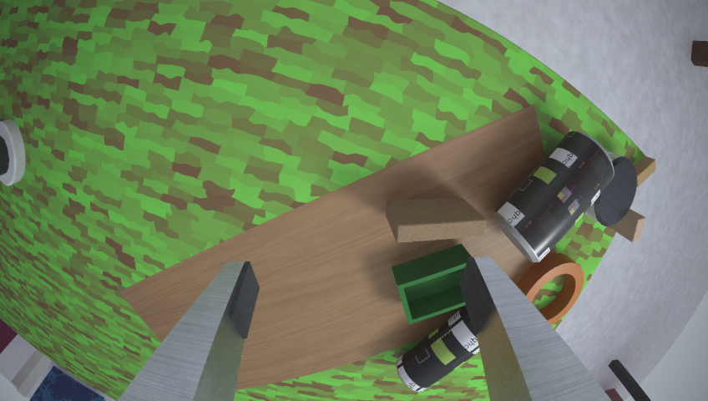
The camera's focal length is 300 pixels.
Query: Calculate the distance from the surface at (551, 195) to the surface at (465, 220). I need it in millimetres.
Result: 84
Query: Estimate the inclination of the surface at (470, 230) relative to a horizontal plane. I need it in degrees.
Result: 0
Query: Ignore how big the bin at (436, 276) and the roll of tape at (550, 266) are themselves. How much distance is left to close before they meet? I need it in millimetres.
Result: 73
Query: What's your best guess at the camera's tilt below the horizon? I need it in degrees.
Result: 70
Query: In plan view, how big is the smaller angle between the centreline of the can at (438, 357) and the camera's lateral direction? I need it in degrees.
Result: 48
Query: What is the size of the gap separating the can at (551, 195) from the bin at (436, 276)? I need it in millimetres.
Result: 40
